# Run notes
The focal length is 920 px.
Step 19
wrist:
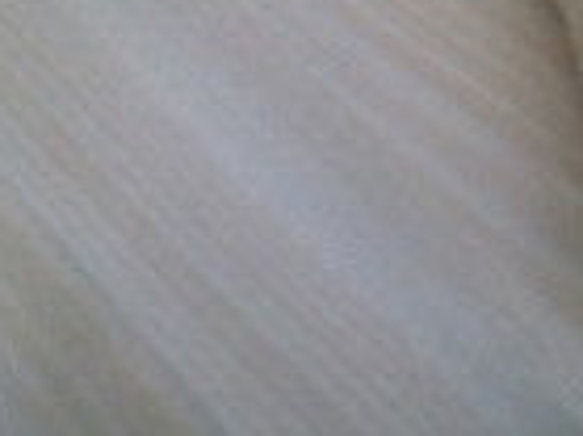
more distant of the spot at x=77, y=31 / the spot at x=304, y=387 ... The spot at x=77, y=31
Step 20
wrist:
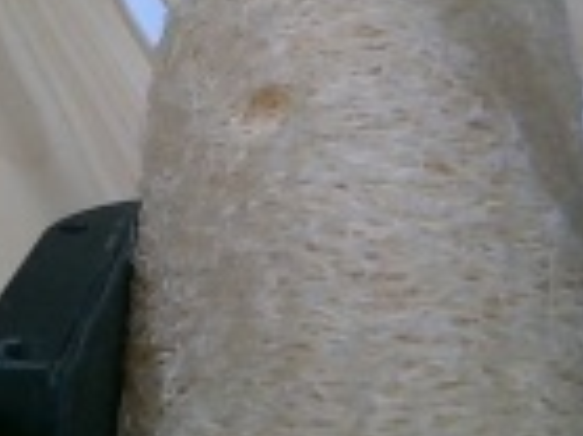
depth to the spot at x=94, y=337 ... 2.9 inches
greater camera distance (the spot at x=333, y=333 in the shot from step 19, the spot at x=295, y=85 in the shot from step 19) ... The spot at x=295, y=85 in the shot from step 19
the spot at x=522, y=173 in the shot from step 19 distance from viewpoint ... 5.6 inches
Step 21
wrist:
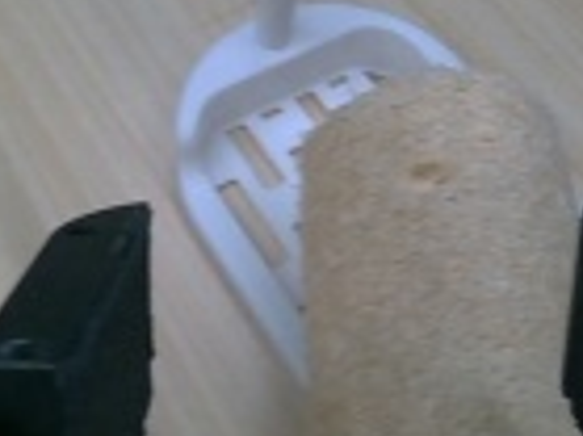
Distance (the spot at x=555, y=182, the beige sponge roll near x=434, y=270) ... 1.1 inches
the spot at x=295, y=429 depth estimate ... 6.9 inches
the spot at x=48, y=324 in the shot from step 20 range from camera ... 2.9 inches
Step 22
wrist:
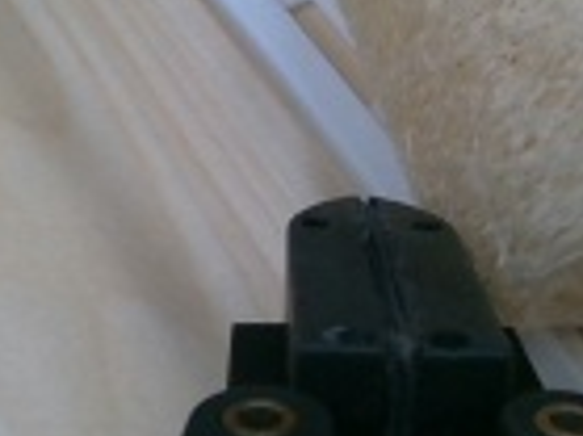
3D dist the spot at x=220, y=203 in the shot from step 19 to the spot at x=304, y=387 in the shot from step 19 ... 1.2 inches
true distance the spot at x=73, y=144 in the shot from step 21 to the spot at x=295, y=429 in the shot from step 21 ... 3.1 inches
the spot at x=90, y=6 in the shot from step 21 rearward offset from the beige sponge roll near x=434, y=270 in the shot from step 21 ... 3.0 inches
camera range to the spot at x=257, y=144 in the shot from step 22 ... 5.5 inches
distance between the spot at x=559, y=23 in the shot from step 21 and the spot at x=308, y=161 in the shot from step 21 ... 3.9 inches
